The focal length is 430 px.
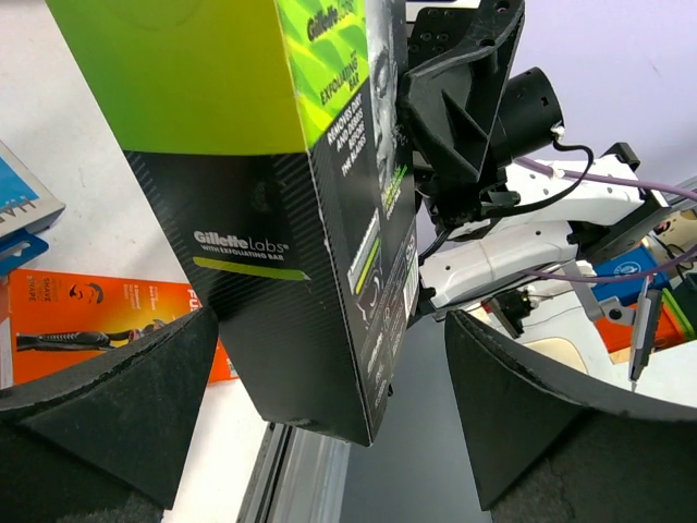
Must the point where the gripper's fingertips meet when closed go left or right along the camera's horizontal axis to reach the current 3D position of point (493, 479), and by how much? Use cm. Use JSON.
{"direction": "right", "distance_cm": 4.0}

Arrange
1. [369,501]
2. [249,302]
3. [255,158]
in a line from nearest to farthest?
1. [255,158]
2. [249,302]
3. [369,501]

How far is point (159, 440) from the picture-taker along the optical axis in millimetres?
105

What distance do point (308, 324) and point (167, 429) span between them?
48 millimetres

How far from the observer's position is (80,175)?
0.407 m

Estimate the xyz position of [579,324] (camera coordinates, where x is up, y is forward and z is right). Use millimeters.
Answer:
(-356, 2616, 1438)

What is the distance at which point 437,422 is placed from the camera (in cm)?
75.7

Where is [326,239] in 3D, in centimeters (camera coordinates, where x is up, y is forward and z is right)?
(0.7, 10.8, -0.5)

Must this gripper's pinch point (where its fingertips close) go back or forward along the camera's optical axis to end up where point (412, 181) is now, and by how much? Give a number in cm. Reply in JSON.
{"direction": "forward", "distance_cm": 4.7}

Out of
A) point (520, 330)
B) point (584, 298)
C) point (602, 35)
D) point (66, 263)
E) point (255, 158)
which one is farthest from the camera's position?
point (520, 330)

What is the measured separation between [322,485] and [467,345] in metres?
0.418

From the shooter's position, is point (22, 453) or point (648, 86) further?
point (648, 86)

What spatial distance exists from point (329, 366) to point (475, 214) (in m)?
0.239

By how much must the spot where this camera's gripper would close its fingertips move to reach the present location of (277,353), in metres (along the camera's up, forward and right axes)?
(-0.013, 0.001, -0.019)

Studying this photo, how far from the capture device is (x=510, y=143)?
29.6cm

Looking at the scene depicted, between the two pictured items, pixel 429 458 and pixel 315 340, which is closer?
pixel 315 340

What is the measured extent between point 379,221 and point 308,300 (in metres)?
0.041

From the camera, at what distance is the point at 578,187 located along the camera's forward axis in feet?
1.327

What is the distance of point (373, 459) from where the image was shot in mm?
565

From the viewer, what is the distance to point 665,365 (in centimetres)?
216.8

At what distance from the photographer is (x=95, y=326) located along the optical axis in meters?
0.328

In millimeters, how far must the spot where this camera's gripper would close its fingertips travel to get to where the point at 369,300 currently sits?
14

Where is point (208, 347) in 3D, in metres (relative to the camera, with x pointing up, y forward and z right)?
(-0.027, 0.141, -0.045)

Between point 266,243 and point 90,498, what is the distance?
0.067 meters

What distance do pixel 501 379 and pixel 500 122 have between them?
241 millimetres

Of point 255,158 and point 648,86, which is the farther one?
point 648,86

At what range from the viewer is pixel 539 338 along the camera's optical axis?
266.6 cm
